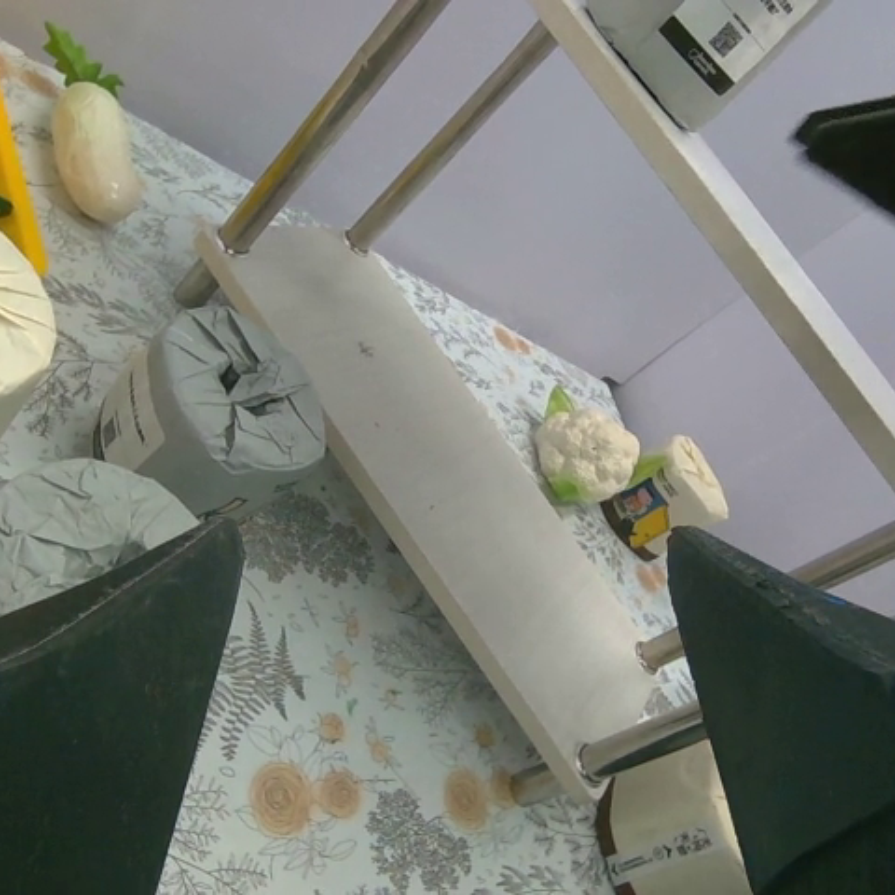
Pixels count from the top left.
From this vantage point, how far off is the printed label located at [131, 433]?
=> 39.2 cm.
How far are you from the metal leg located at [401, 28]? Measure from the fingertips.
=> 39.9 cm.
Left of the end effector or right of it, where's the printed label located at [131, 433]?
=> Left.
